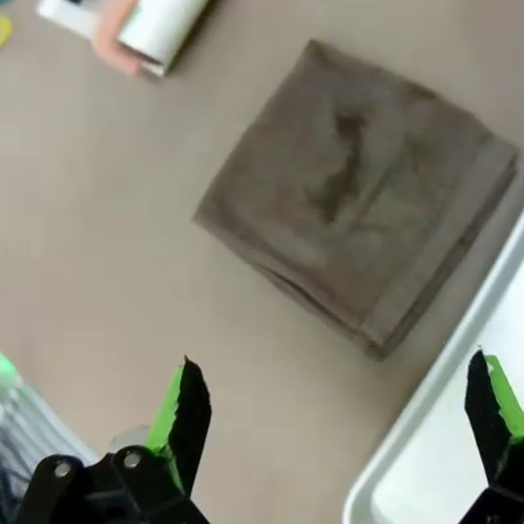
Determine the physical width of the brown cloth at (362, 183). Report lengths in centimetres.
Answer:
16.8
